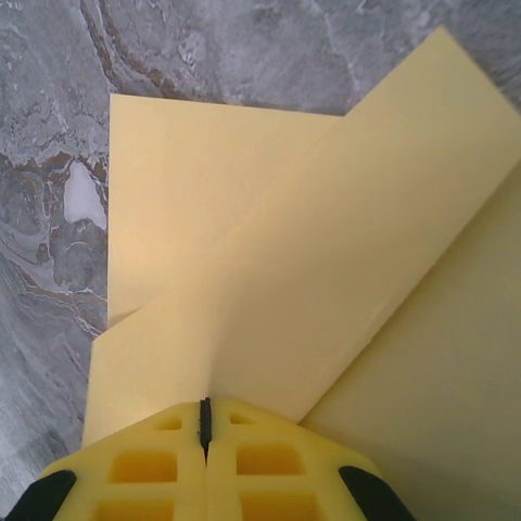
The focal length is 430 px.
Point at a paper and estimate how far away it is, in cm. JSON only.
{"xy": [261, 326], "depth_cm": 8.2}
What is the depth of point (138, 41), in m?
0.091
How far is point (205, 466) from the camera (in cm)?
6.4
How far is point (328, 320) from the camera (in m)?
0.072
